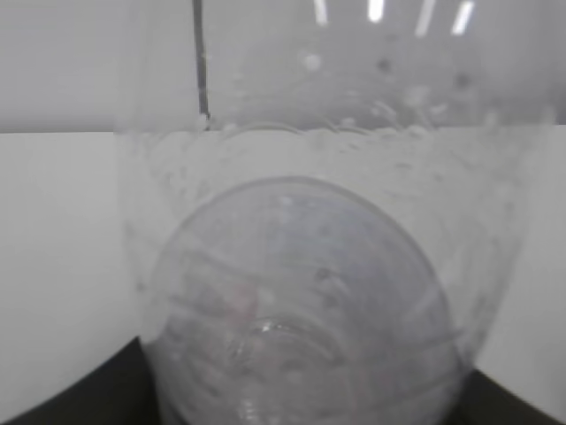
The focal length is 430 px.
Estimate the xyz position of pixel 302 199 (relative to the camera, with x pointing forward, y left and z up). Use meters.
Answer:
(0.304, -0.014, -0.001)

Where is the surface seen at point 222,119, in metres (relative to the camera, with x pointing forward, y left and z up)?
(0.371, 0.052, 0.067)

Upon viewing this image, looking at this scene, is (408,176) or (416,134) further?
(416,134)

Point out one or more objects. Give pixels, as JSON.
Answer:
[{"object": "clear bottle wall", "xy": [317, 266]}]

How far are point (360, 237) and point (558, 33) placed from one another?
10.33 inches

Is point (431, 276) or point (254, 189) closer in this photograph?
point (431, 276)

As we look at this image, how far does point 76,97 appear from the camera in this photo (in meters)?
0.34

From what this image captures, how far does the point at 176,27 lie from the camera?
321mm

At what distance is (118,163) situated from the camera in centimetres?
31.4

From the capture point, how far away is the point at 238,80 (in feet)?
1.17

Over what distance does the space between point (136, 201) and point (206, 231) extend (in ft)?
0.18

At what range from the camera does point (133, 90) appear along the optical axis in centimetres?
34.7

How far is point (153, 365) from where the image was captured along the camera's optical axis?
0.08 m

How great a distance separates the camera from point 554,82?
405 mm

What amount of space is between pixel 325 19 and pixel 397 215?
0.529 ft

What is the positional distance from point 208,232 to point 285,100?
153 mm

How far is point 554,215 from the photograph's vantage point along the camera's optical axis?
1.000 feet

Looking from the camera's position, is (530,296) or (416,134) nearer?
(530,296)
